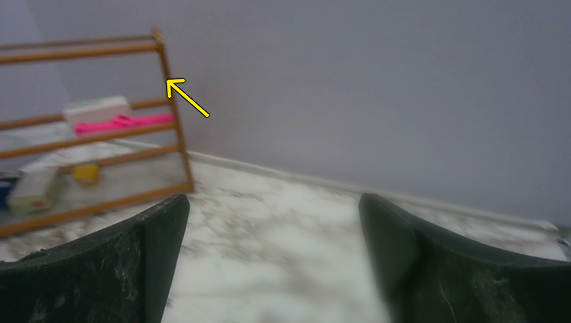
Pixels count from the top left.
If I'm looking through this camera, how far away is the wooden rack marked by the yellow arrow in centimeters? 48.5
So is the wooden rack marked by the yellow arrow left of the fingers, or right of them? left
